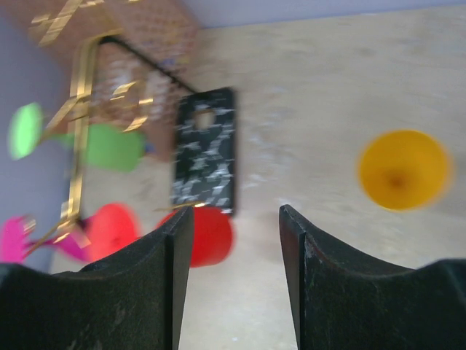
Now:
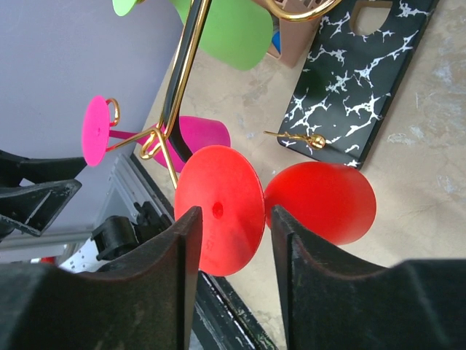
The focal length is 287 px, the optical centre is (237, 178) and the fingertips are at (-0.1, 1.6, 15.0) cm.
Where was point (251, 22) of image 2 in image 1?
[121, 140]
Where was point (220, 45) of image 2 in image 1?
[102, 161]
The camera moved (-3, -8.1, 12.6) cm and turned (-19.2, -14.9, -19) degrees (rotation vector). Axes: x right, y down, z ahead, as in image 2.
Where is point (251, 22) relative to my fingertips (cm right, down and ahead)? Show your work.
In image 1: (121, 140)
Lens distortion: small
Without the rotation = (121, 140) rotated by (19.2, 14.9, 19) degrees = (228, 14)
Shift in x = 228 - 251 = -23 px
Pixels from centre = 228 - 237 = -9 px
Depth = (focal length * move right - pixels from centre * move ahead) / shift = (287 * (-3) - (-9) * 12.6) / (-23) = (-861 - (-113.4)) / (-23) = -747.6 / (-23) = 32.5 cm
Right of the camera: about 1.6 cm
Down from the camera: about -17.9 cm
Offset = (right, down, depth) - fingertips = (1.6, -17.9, 32.5) - (-0.1, 1.6, 15.0) = (1.7, -19.5, 17.5) cm
If I closed now, would that point be between the fingertips? no
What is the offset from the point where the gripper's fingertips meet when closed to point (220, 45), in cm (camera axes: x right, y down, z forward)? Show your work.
In image 1: (102, 161)
Lens distortion: small, but the shift is too small to rely on once the turn is undone
Depth by eye: about 34.0 cm
Right of the camera: about -2.1 cm
Down from the camera: about -15.9 cm
Offset = (right, down, depth) - fingertips = (-2.1, -15.9, 34.0) - (-0.1, 1.6, 15.0) = (-2.0, -17.5, 19.0) cm
If I closed now, would that point be between the fingertips? no
